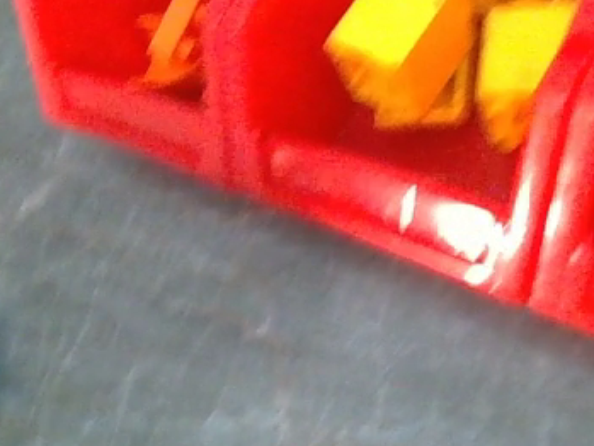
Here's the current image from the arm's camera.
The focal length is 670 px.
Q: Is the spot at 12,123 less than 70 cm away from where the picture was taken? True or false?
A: true
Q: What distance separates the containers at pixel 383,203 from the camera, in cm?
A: about 22.1 cm
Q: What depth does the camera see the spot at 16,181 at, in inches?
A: about 14.4 in
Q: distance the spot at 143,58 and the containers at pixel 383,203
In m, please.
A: about 0.176 m
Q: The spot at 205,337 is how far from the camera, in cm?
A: about 27.5 cm
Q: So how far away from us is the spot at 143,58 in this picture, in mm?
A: about 343 mm
